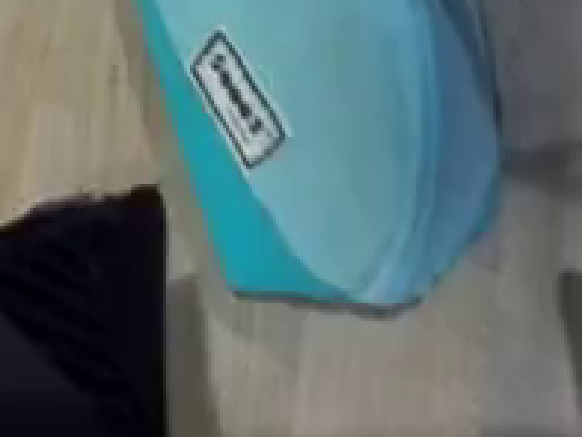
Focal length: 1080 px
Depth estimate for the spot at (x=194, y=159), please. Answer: 28.7 centimetres, roughly.
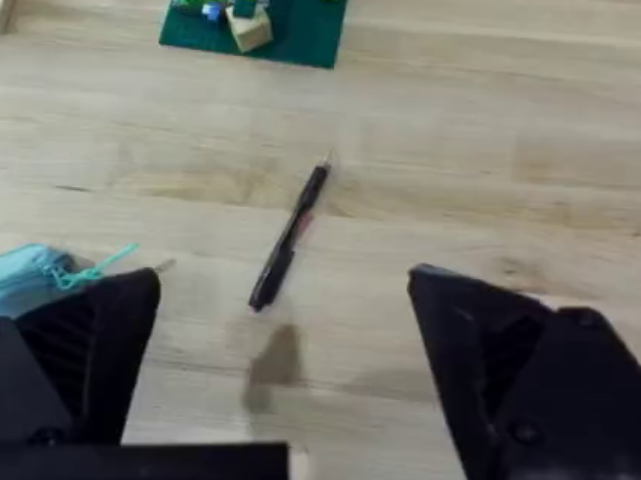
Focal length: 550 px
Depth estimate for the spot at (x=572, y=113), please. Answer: 47.8 centimetres, roughly.
